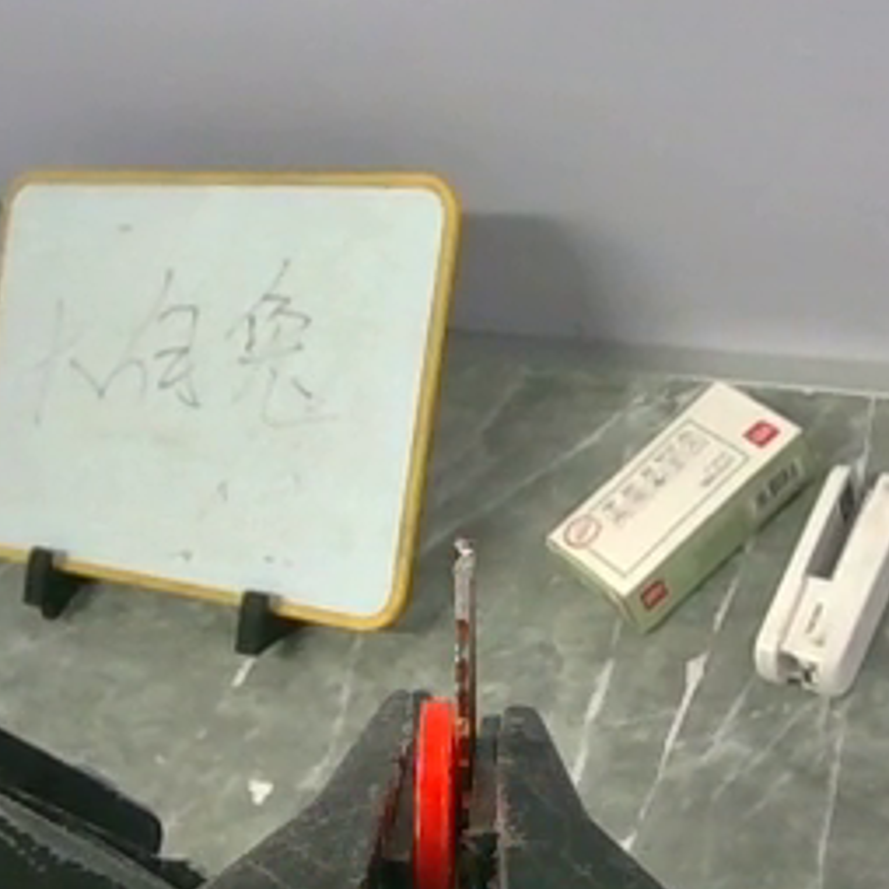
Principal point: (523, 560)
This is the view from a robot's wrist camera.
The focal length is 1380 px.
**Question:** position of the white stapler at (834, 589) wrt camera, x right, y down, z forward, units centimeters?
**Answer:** [12.7, 1.2, 56.2]

